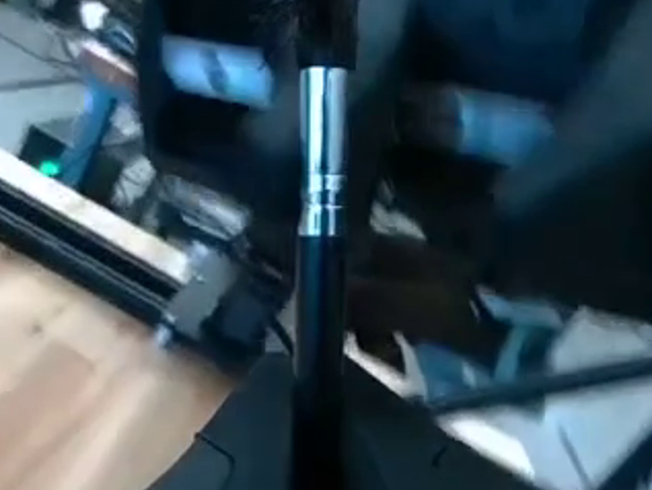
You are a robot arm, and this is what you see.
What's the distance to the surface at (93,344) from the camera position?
~0.495 meters
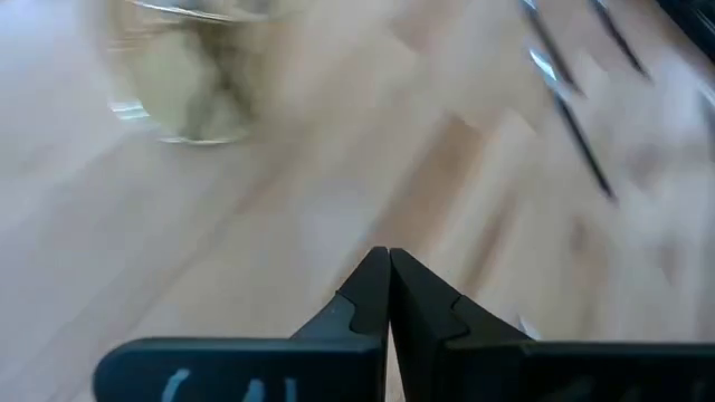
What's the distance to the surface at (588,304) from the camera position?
~0.284 meters
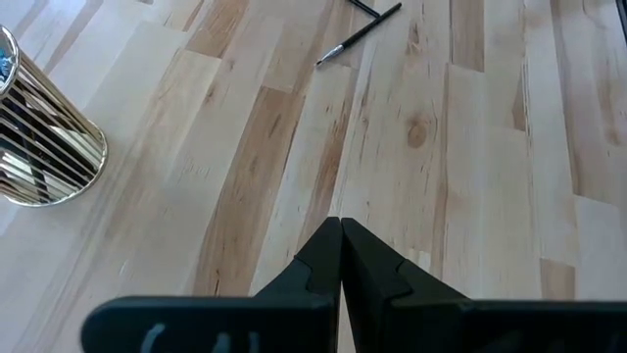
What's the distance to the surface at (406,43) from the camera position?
~0.344 meters
